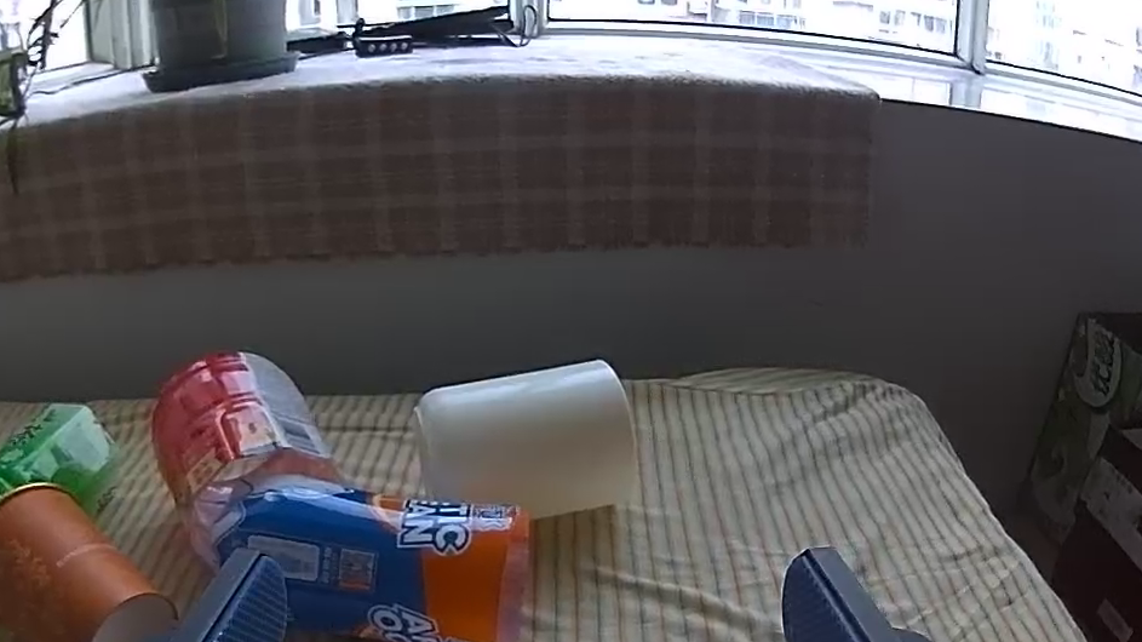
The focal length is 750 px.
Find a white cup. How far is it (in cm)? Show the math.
Location: (532, 436)
Opposite edges: (421, 462), (634, 429)
Span in pixels = sqrt((634 - 421)^2 + (462 - 429)^2) = 216 px
Real span: about 9.7 cm
Distance = focal length * real span / span in pixels = 750 * 9.7 / 216 = 33.7 cm
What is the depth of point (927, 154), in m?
0.536
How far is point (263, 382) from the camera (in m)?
0.338
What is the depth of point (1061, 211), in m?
0.565
